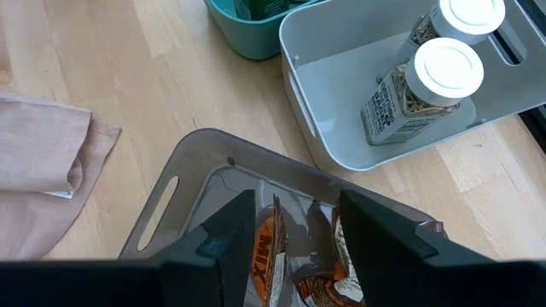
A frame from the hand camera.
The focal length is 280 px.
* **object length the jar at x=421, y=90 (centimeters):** 11.0
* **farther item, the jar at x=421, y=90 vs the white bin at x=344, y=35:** white bin
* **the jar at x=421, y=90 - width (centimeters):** 5.0
